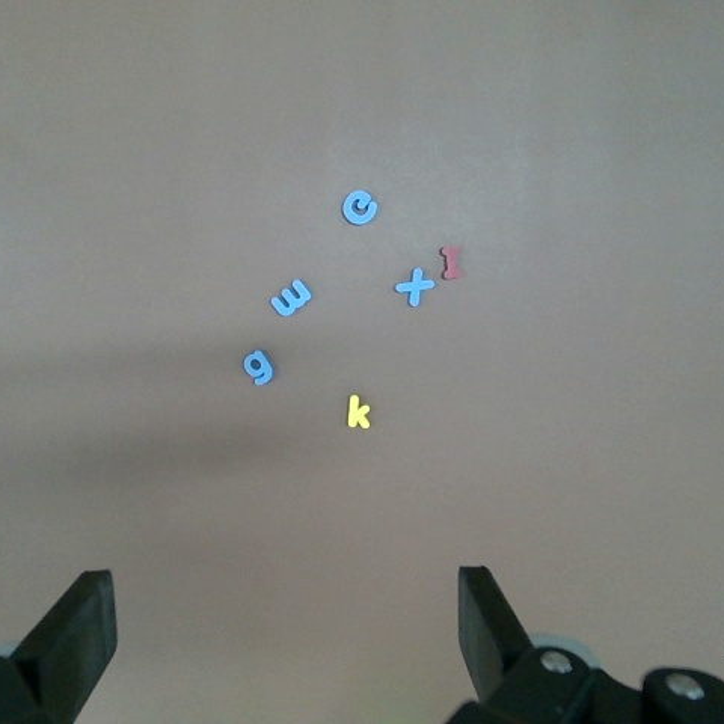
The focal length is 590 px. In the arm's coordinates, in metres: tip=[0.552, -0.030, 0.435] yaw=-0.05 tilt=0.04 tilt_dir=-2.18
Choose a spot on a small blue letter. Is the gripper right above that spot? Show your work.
Small blue letter: at (257, 365)
Going straight down, the gripper lands at: (320, 358)
Offset right in the image ≈ -0.065 m
Offset up in the image ≈ -0.006 m
Image right, in the arm's axes = (cos(yaw), sin(yaw)) = (cos(-0.05), sin(-0.05)) = (0.999, -0.050)
Image up, in the arm's axes = (-sin(yaw), cos(yaw)) = (0.050, 0.999)
Move = offset right * image right + offset up * image up = -0.065 * (0.999, -0.050) + (-0.006) * (0.050, 0.999) = (-0.065, -0.003) m
Goal = tip + move = (0.552, -0.030) + (-0.065, -0.003) = (0.487, -0.033) m
Length of the move = sqrt((-0.065)^2 + (-0.003)^2) = 0.065 m
Lined up (within 0.02 m)? 0.065 >= 0.02, so no
